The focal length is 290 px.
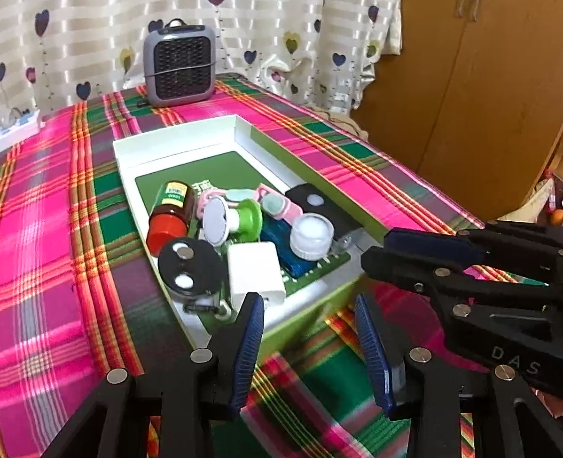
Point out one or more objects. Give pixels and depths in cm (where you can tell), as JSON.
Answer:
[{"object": "white tray", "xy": [177, 140], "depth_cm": 29.2}, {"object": "red-capped brown bottle", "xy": [172, 211], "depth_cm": 19.0}, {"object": "black disc", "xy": [189, 265], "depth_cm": 16.6}, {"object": "white round jar", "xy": [312, 237], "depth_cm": 18.0}, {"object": "white charger block", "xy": [255, 270], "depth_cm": 17.5}, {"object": "black case", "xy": [318, 206]}]

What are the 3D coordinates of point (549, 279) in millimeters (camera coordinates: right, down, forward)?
(144, 29, 105)

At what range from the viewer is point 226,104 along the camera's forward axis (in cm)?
44.0

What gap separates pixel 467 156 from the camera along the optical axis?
779 mm

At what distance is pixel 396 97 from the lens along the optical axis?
3.020 feet

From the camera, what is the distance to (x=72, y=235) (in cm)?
20.5

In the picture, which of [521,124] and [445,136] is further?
[445,136]

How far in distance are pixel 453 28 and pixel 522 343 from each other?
3.252 ft

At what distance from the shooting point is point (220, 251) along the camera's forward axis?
20.1 cm

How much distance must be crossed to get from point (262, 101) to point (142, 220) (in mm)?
332

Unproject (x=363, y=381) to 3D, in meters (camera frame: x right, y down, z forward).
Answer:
(0.046, 0.089, 0.146)

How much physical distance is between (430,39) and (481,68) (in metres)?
0.20

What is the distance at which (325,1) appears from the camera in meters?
0.71

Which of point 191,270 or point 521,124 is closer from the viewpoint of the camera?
point 191,270

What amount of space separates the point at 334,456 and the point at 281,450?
0.090 ft

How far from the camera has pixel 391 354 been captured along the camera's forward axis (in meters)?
0.07

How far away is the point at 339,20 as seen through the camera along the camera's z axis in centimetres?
75.6

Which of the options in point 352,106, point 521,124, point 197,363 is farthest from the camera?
point 352,106
